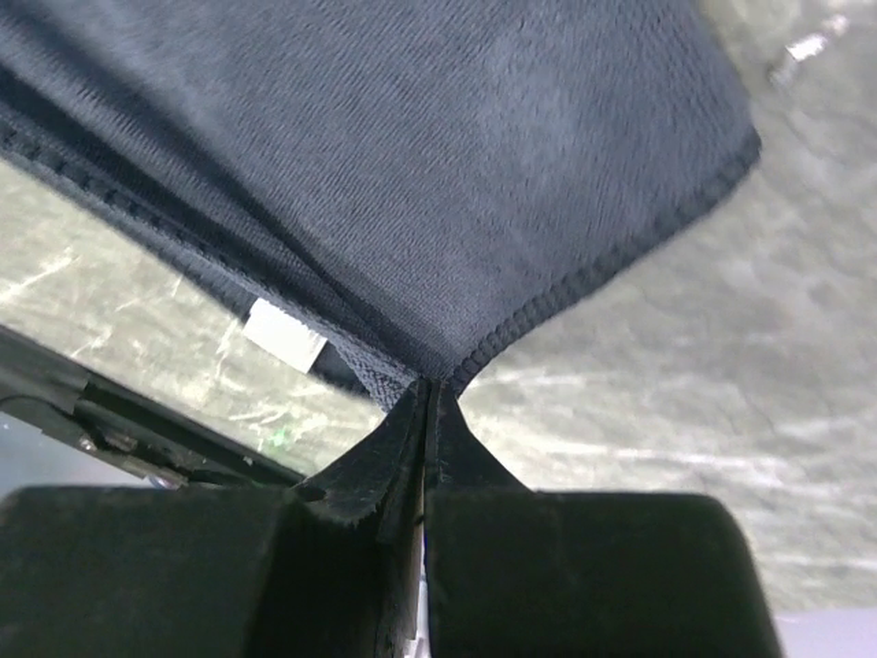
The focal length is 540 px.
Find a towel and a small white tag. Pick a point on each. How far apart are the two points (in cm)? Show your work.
Towel: pixel (421, 174), depth ~ 12.7 cm
Small white tag: pixel (269, 328), depth ~ 17.9 cm
Difference across the image ~ 6.5 cm
Depth difference = 17.9 - 12.7 = 5.2 cm
Distance = sqrt(difference across the image**2 + depth difference**2) = sqrt(6.5**2 + 5.2**2) = 8.3 cm
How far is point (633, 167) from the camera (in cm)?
11.3
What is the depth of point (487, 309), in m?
0.155
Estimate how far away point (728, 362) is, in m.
0.151
